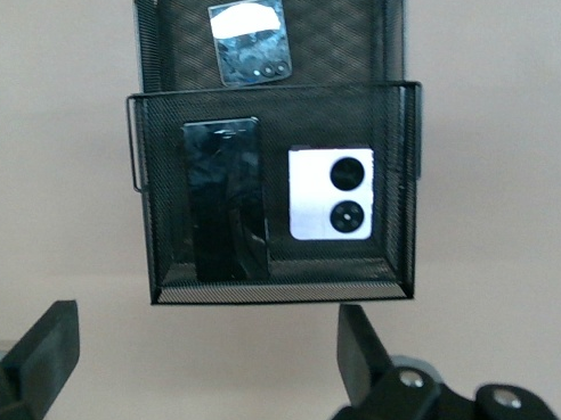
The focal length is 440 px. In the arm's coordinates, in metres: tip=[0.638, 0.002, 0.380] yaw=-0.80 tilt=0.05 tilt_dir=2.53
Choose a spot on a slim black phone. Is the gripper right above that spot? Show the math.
Slim black phone: pixel (221, 147)
Spot straight below the gripper: (239, 183)
Error right in the image ≈ -0.015 m
Error up in the image ≈ 0.033 m
Image right, in the arm's axes = (cos(yaw), sin(yaw)) = (cos(-0.80), sin(-0.80)) = (0.697, -0.717)
Image up, in the arm's axes = (-sin(yaw), cos(yaw)) = (0.717, 0.697)
Move = error right × image right + error up × image up = -0.015 × (0.697, -0.717) + 0.033 × (0.717, 0.697) = (0.013, 0.034) m
Goal = tip + move = (0.638, 0.002) + (0.013, 0.034) = (0.651, 0.036) m
Distance to move = √(0.013² + 0.034²) = 0.036 m
Lined up (within 0.02 m)? 0.036 ≥ 0.02, so no
